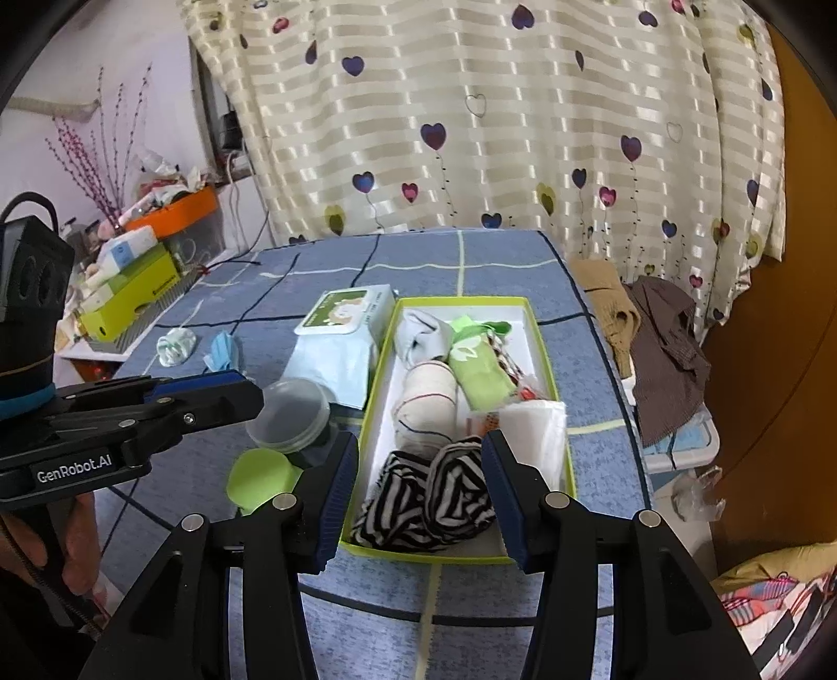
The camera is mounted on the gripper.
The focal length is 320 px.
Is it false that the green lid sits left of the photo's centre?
No
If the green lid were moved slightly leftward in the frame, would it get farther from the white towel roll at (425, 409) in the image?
Yes
